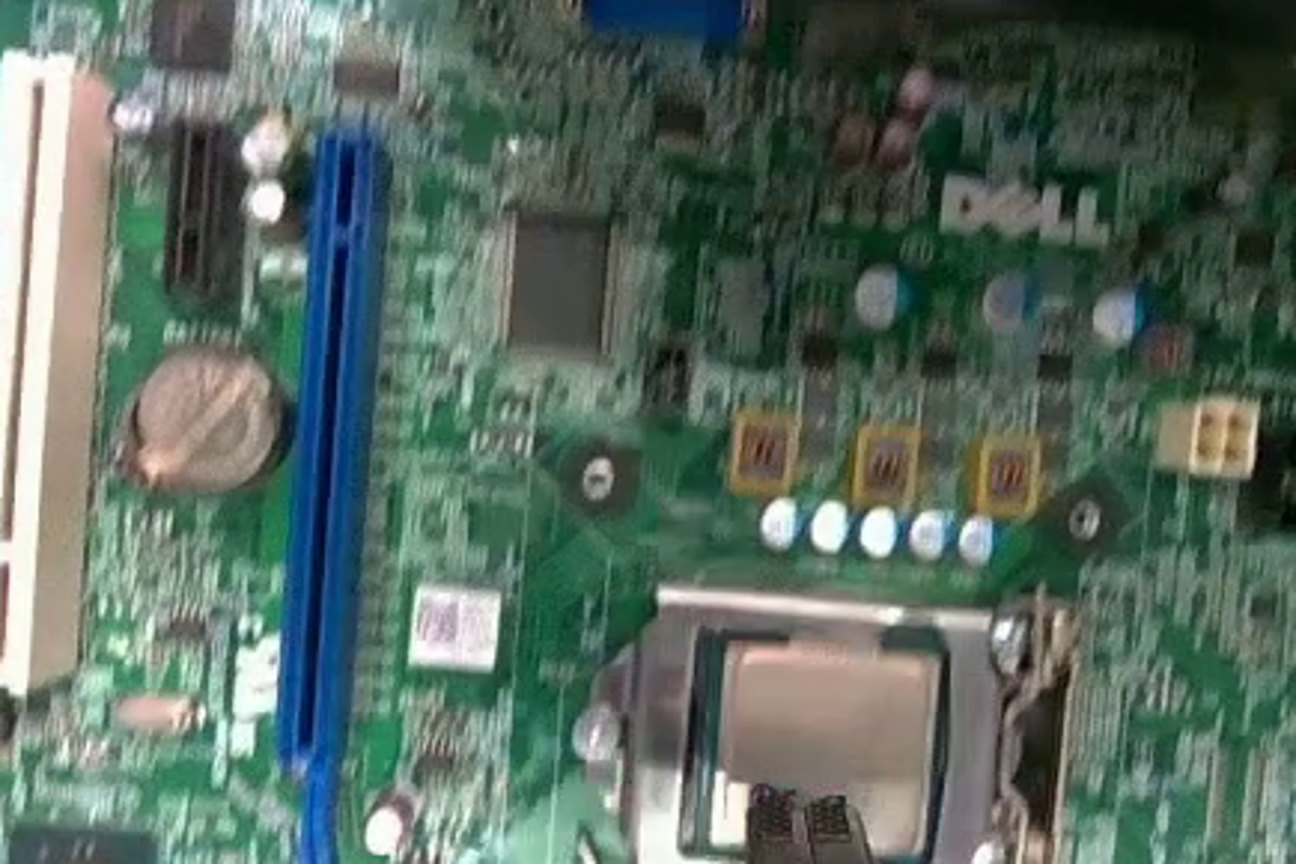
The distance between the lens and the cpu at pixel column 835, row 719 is 17.7 centimeters.
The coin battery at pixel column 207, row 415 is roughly 2.3 centimeters across.
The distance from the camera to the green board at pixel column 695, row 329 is 17.9 centimeters.
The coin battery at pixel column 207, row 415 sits 16.9 centimeters from the camera.
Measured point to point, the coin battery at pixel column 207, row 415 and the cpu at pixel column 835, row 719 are 10.2 centimeters apart.
